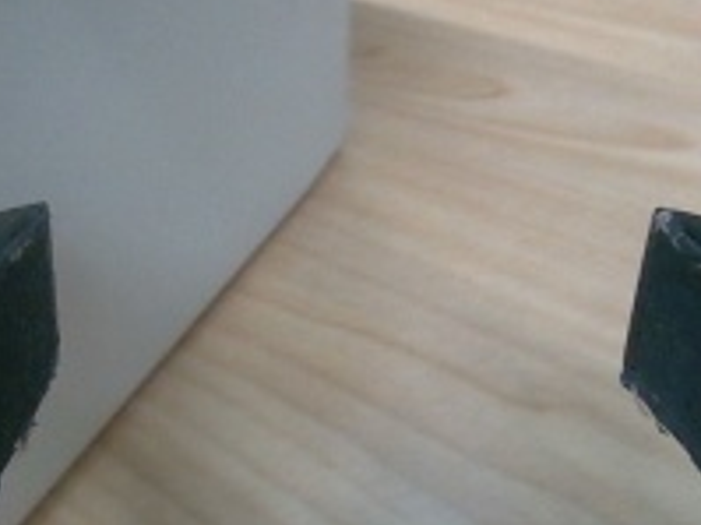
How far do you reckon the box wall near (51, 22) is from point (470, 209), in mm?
About 120 millimetres.
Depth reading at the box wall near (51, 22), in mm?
About 95 millimetres.
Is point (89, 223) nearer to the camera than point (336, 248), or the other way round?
Point (89, 223).
